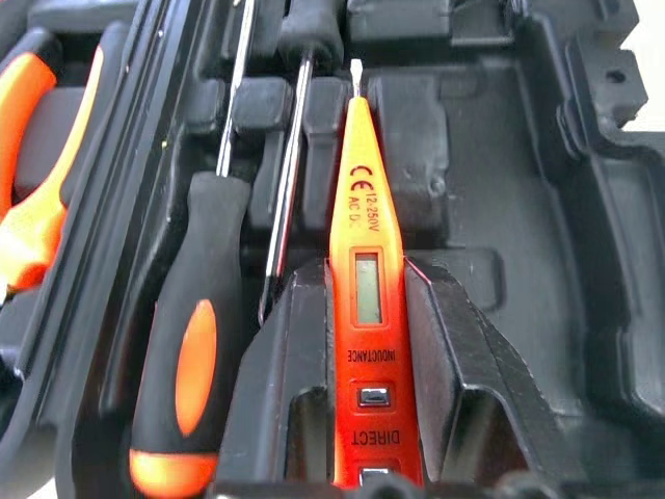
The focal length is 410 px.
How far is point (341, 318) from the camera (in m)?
0.09
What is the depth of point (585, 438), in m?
0.10
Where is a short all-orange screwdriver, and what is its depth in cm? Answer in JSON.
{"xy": [377, 437], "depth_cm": 8.0}
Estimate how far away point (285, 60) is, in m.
0.14
